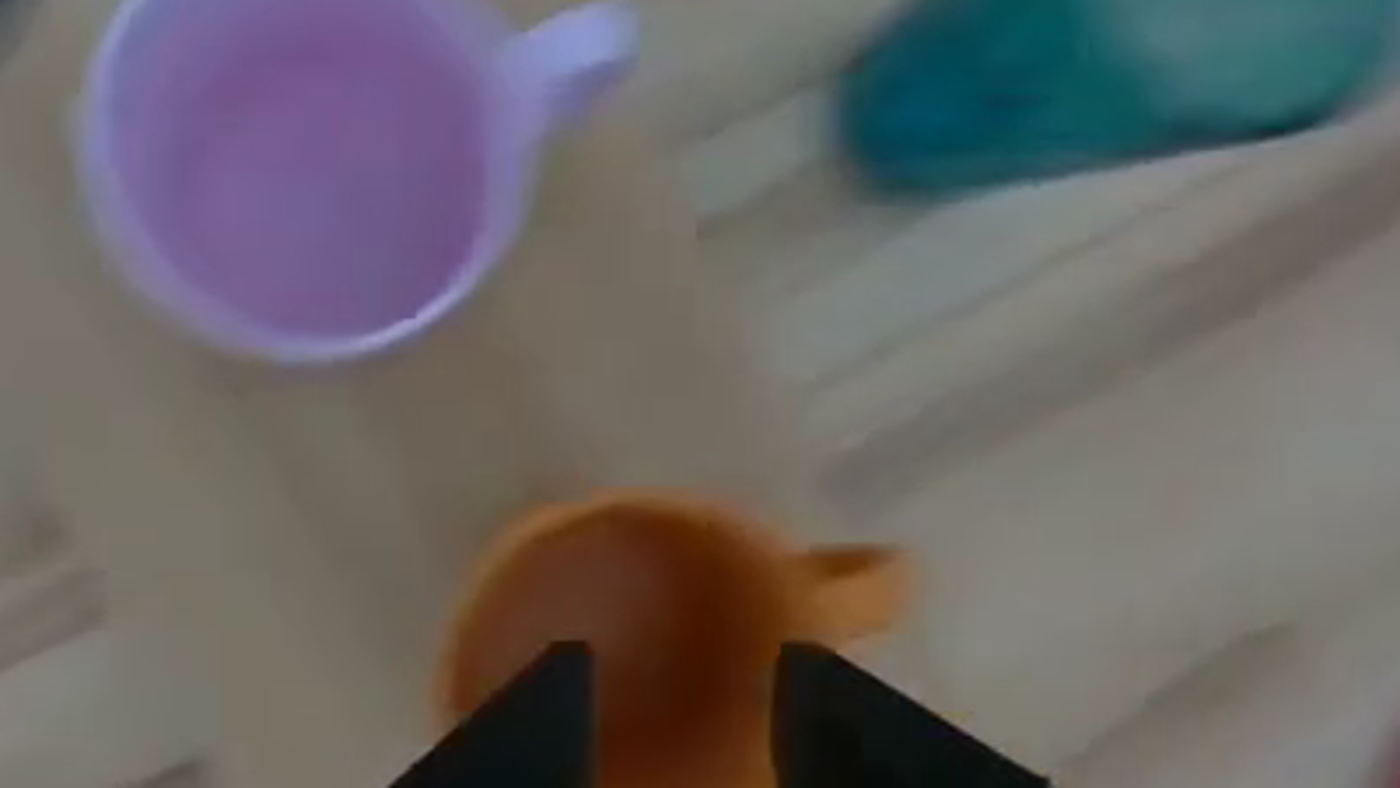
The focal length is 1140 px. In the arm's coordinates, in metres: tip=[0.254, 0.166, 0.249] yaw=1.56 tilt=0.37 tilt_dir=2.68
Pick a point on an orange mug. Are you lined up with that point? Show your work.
Orange mug: at (635, 572)
Going straight down, the gripper lands at: (533, 584)
Gap right in the picture ≈ 0.025 m
Gap up in the picture ≈ 0.001 m
Picture right, in the arm's axes = (cos(yaw), sin(yaw)) = (cos(1.56), sin(1.56)) = (0.011, 1.000)
Picture up, in the arm's axes = (-sin(yaw), cos(yaw)) = (-1.000, 0.011)
Move = gap right × picture right + gap up × picture up = 0.025 × (0.011, 1.000) + 0.001 × (-1.000, 0.011) = (-0.001, 0.025) m
Target = tip + move = (0.254, 0.166) + (-0.001, 0.025) = (0.253, 0.191) m
Distance to move = √((-0.001)² + 0.025²) = 0.025 m
Lined up (within 0.02 m)? 0.025 ≥ 0.02, so no
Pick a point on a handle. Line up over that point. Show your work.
Handle: at (565, 61)
Going straight down, the gripper lands at: (533, 584)
Gap right in the picture ≈ 0.007 m
Gap up in the picture ≈ 0.114 m
Picture right, in the arm's axes = (cos(yaw), sin(yaw)) = (cos(1.56), sin(1.56)) = (0.011, 1.000)
Picture up, in the arm's axes = (-sin(yaw), cos(yaw)) = (-1.000, 0.011)
Move = gap right × picture right + gap up × picture up = 0.007 × (0.011, 1.000) + 0.114 × (-1.000, 0.011) = (-0.114, 0.008) m
Target = tip + move = (0.254, 0.166) + (-0.114, 0.008) = (0.140, 0.174) m
Distance to move = √((-0.114)² + 0.008²) = 0.114 m
Lined up already (within 0.02 m)? 0.114 ≥ 0.02, so no
